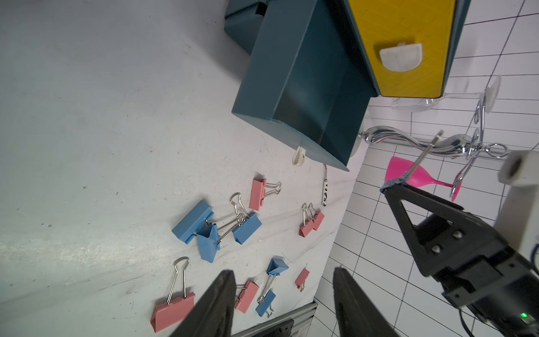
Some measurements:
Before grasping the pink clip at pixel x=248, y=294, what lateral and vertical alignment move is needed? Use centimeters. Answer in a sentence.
To line the gripper up with the pink clip at pixel x=248, y=294, it should move 6.2 centimetres to the left and 29.5 centimetres down.
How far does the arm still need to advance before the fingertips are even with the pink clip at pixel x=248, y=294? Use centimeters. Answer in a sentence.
The forward offset of the pink clip at pixel x=248, y=294 from the gripper's fingertips along the tool axis is 17.2 centimetres.
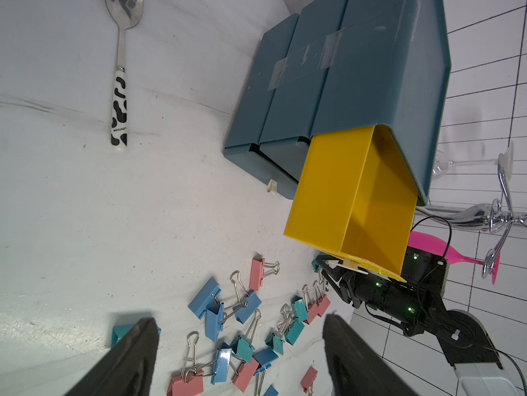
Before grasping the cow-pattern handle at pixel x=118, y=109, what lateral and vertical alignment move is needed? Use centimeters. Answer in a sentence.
To line the gripper up with the cow-pattern handle at pixel x=118, y=109, it should move 12.5 centimetres to the left and 6.1 centimetres up.
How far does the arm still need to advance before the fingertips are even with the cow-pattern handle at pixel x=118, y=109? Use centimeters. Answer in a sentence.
The forward offset of the cow-pattern handle at pixel x=118, y=109 from the gripper's fingertips along the tool axis is 19.4 centimetres.
